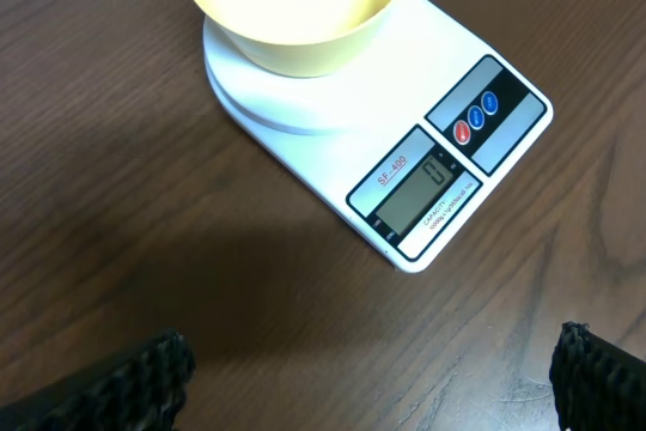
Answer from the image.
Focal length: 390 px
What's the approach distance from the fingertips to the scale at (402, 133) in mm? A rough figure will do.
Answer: Around 166 millimetres
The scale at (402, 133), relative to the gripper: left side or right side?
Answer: Right
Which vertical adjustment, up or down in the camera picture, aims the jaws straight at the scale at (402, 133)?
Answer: Up
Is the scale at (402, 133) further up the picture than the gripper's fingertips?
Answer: Yes
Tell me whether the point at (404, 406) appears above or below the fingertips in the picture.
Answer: Below
